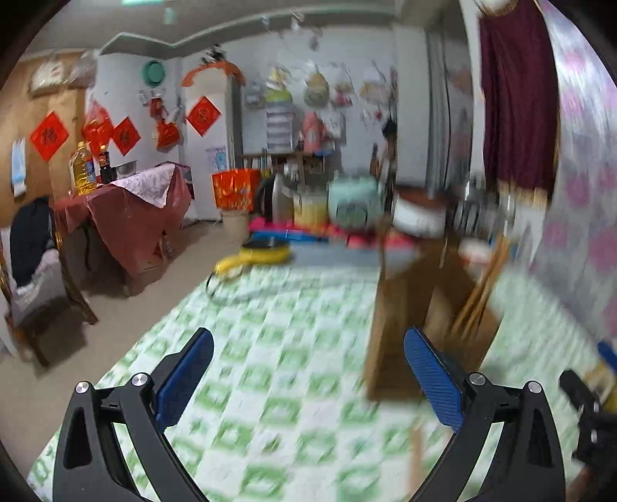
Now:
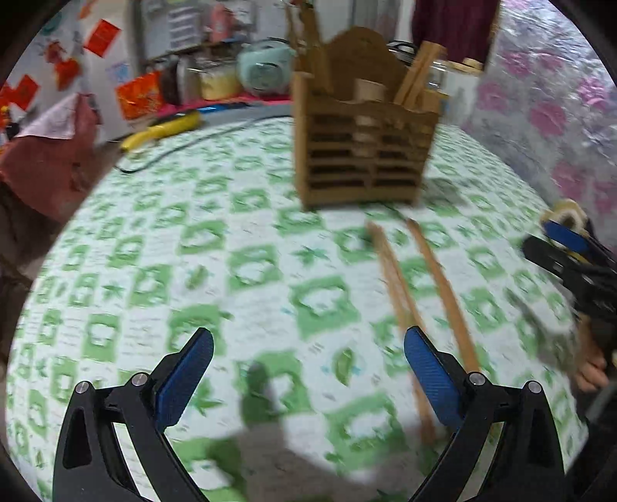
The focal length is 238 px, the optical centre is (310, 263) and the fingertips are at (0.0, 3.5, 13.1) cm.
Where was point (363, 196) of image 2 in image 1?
[415, 398]
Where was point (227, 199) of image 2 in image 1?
[304, 378]
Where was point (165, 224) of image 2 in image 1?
[249, 388]
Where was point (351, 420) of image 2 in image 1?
out of view
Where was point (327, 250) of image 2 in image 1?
[373, 443]
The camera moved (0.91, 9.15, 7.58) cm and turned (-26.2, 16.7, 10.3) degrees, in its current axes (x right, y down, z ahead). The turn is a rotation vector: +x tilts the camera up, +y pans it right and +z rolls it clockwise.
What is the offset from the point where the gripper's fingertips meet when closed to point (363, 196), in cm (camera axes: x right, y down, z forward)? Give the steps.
Match in image 1: (415, 398)
Lens distortion: too large to triangulate
Depth by eye ≈ 24.3 cm
Right of the camera ≈ 5.7 cm
Down from the camera ≈ -7.1 cm
Offset = (right, down, depth) − fingertips = (5.7, -7.1, 24.3) − (0.0, 3.5, 13.1) = (5.7, -10.6, 11.2) cm
Between the fingers? no
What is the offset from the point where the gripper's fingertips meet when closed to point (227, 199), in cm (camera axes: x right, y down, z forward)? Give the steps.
Match in image 1: (304, 378)
Lens distortion: too large to triangulate
Depth by eye ≈ 24.9 cm
Right of the camera ≈ -9.3 cm
Down from the camera ≈ -7.1 cm
Offset = (right, down, depth) − fingertips = (-9.3, -7.1, 24.9) − (0.0, 3.5, 13.1) = (-9.3, -10.6, 11.8) cm
Between the fingers? no
